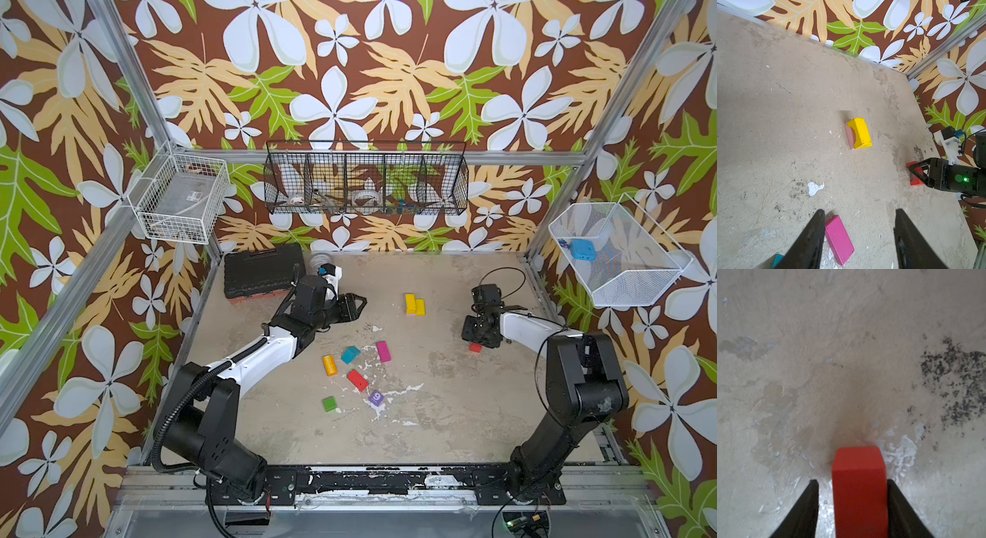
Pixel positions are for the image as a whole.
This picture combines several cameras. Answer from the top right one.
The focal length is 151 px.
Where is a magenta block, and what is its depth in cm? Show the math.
Location: (839, 240)
Opposite edges: (829, 244), (848, 235)
Span in the image = sqrt((848 - 829)^2 + (244 - 235)^2) = 21 px
True span: about 3.3 cm
Depth = focal length * true span / span in the image = 151 * 3.3 / 21 = 23.7 cm
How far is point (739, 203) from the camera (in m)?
0.194
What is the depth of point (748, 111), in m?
0.238
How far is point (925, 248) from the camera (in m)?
0.064
